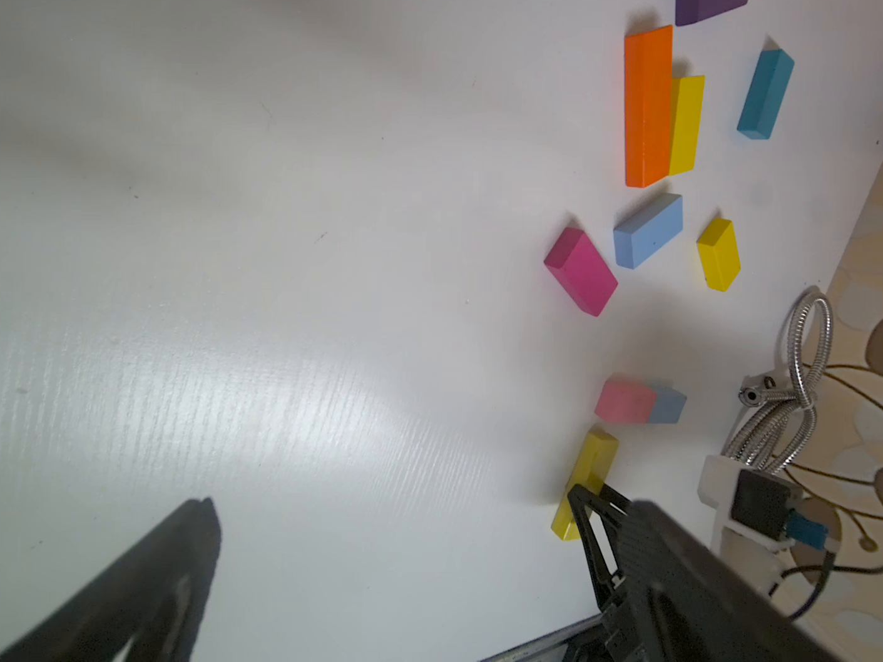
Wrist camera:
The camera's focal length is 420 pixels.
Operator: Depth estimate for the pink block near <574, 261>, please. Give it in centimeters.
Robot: 26.8
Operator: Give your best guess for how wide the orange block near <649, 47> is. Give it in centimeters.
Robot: 2.9
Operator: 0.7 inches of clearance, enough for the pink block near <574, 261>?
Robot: nope
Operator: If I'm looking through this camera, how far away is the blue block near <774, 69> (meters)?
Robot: 0.332
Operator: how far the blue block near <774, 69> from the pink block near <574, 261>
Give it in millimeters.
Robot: 243
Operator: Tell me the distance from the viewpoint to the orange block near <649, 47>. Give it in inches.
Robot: 10.0
